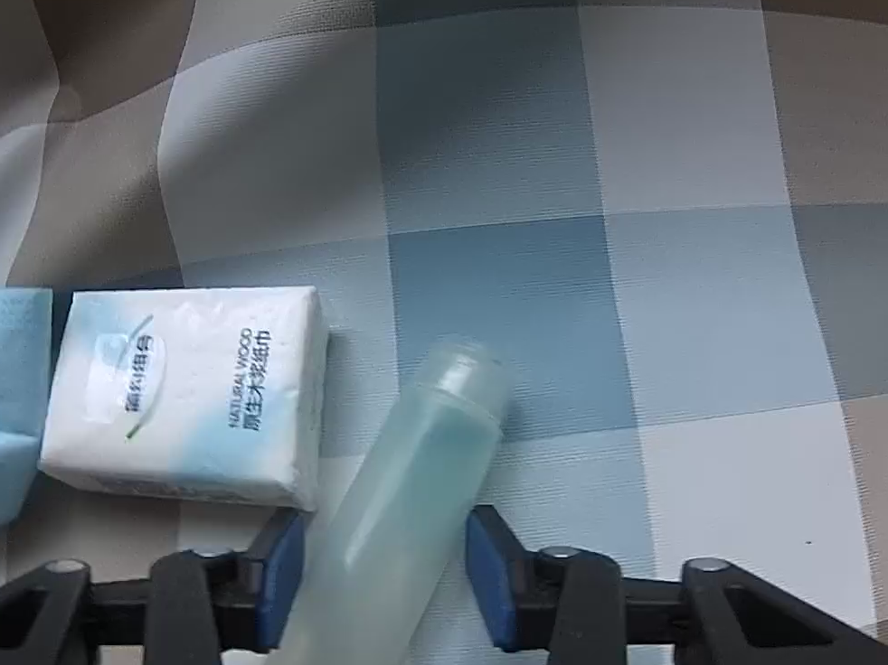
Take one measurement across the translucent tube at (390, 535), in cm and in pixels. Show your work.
Physical span ≈ 2.8 cm
Edges: (337, 509), (446, 562)
Span in pixels = √((446 - 337)² + (562 - 509)²) = 121 px
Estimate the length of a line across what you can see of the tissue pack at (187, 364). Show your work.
Physical span ≈ 5.3 cm
Edges: (176, 496), (194, 289)
Span in pixels = √((194 - 176)² + (496 - 289)²) = 208 px
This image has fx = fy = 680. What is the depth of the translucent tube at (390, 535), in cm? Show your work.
Distance from the camera = focal length · physical span / span in pixels = 680 · 2.8 / 121 = 15.7 cm
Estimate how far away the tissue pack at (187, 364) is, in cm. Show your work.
Distance from the camera = focal length · physical span / span in pixels = 680 · 5.3 / 208 = 17.3 cm
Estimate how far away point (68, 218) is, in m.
0.19
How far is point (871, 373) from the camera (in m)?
0.16
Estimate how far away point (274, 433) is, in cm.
15.2
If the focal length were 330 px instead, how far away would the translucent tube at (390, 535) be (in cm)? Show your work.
Distance from the camera = focal length · physical span / span in pixels = 330 · 2.8 / 121 = 7.6 cm
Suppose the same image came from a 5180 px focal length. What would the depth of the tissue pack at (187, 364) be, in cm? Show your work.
Distance from the camera = focal length · physical span / span in pixels = 5180 · 5.3 / 208 = 132.0 cm
